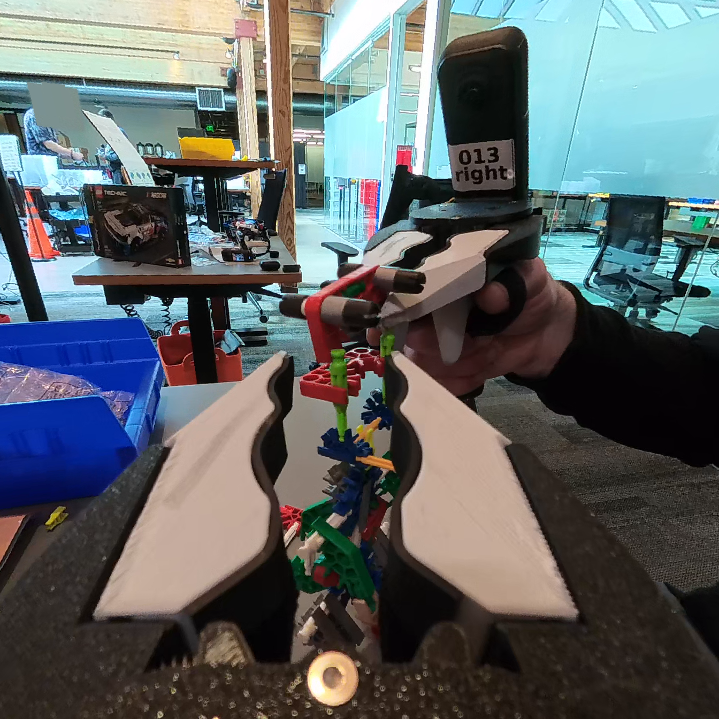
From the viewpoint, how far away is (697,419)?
371 millimetres

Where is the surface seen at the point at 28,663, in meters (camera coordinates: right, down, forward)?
(-0.043, 0.040, 0.050)

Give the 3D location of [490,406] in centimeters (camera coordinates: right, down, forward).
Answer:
(62.9, 24.9, 211.9)

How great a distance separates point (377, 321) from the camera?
0.479 ft

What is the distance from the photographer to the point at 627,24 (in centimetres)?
212.4

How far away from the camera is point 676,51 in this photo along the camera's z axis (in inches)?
75.05

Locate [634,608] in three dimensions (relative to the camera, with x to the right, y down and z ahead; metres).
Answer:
(0.040, 0.037, 0.061)

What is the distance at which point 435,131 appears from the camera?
13.063 feet

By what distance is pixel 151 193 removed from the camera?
1.519 metres

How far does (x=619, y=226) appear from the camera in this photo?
2746mm

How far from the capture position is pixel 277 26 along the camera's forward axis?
341.6cm

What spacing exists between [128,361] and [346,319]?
453 millimetres

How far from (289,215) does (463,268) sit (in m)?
3.935

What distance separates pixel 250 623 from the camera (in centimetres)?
6.7
